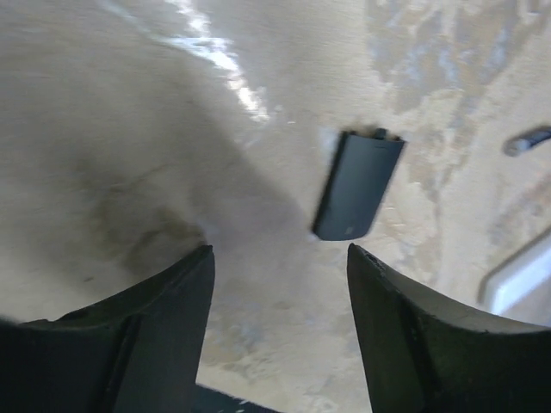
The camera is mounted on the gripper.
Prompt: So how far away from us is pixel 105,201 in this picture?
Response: 0.119 meters from the camera.

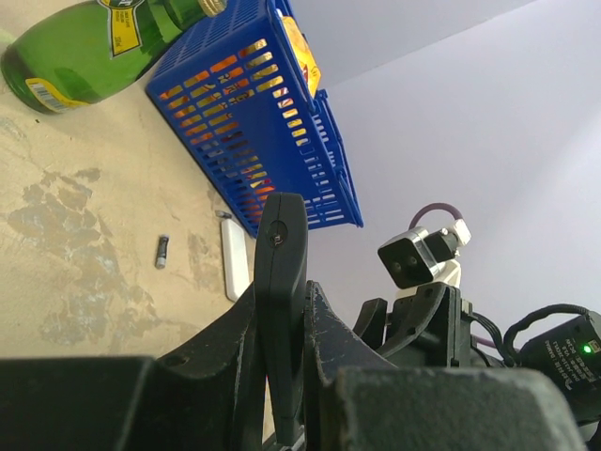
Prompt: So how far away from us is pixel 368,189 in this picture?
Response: 0.862 meters from the camera.

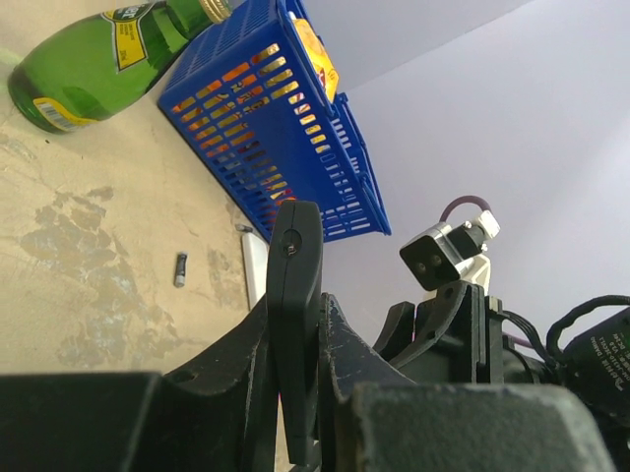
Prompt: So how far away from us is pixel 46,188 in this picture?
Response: 0.302 meters from the camera.

